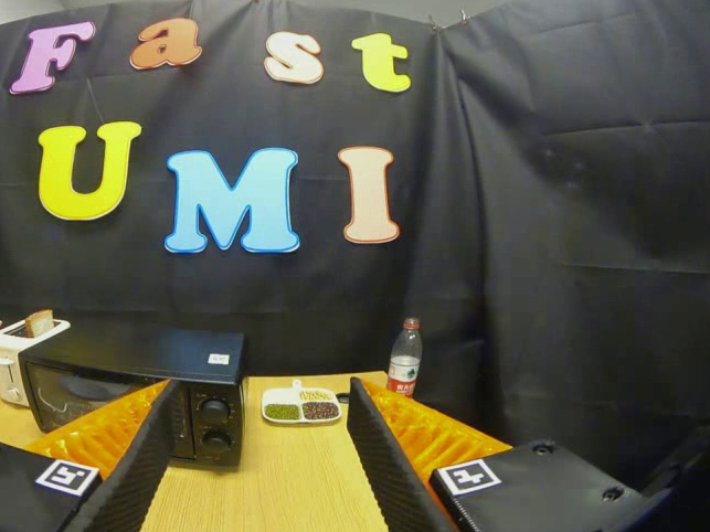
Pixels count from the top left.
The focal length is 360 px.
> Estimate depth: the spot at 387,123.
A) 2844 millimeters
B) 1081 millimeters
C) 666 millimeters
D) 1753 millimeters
B
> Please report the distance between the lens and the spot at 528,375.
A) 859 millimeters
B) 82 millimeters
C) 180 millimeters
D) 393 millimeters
A
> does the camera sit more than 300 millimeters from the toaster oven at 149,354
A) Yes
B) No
A
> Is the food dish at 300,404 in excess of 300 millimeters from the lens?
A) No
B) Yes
B
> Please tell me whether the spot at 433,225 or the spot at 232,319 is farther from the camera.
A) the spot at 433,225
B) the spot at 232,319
A
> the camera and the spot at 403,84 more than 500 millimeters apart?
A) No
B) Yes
B
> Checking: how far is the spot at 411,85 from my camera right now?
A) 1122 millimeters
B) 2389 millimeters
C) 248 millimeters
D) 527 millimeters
A
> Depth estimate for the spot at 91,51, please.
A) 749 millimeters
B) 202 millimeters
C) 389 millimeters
A
